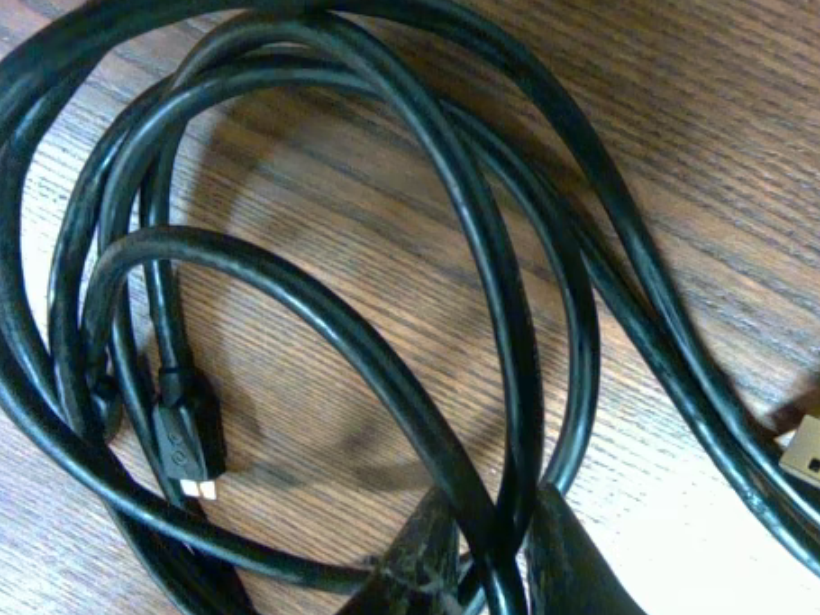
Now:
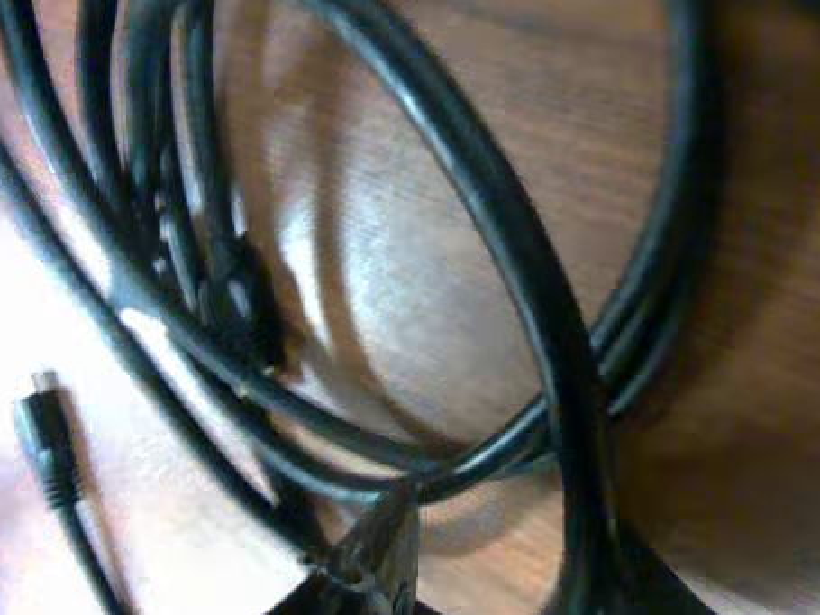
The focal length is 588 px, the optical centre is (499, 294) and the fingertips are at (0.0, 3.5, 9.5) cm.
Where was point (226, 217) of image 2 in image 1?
[179, 348]
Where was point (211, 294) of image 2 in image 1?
[163, 418]
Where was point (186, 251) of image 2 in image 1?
[132, 383]
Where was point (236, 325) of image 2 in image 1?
[184, 449]
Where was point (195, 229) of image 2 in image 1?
[138, 362]
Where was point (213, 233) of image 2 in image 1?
[164, 365]
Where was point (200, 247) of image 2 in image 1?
[148, 382]
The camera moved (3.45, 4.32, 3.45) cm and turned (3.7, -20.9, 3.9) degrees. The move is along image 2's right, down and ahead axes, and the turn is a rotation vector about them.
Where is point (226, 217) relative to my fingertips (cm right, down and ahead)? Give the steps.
In image 1: (179, 348)
Lens distortion: small
With the camera's turn undone = (179, 348) rotated by (-3.7, 20.9, -3.9) degrees = (423, 391)
Disparity in x = 423 − 226 = 197 px
Pixels from centre = 423 − 499 = -76 px
Depth = (focal length × move right − pixels from centre × move ahead) / disparity = (588 × 3.45 − (-76) × 3.45) / 197 = (2028.6 − (-262.2)) / 197 = 2290.8 / 197 = 11.6 cm
Right of the camera = (x − centre x) × depth / focal length = (226 − 499) × 11.6 / 588 = -5.4 cm
Down from the camera = (y − centre y) × depth / focal length = (217 − 294) × 11.6 / 588 = -1.5 cm
From the fingertips = (right, down, depth) − fingertips = (-5.4, -1.5, 11.6) − (0.0, 3.5, 9.5) = (-5.4, -5.0, 2.1) cm
Between the fingers? no
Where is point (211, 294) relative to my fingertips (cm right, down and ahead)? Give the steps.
In image 1: (163, 418)
Lens distortion: small
With the camera's turn undone = (163, 418) rotated by (-3.7, 20.9, -3.9) degrees = (414, 455)
Disparity in x = 414 − 211 = 203 px
Pixels from centre = 414 − 499 = -85 px
Depth = (focal length × move right − pixels from centre × move ahead) / disparity = (588 × 3.45 − (-85) × 3.45) / 203 = (2028.6 − (-293.25)) / 203 = 2321.85 / 203 = 11.4 cm
Right of the camera = (x − centre x) × depth / focal length = (211 − 499) × 11.4 / 588 = -5.6 cm
Down from the camera = (y − centre y) × depth / focal length = (294 − 294) × 11.4 / 588 = 0.0 cm
From the fingertips = (right, down, depth) − fingertips = (-5.6, 0.0, 11.4) − (0.0, 3.5, 9.5) = (-5.6, -3.5, 1.9) cm
Between the fingers? no
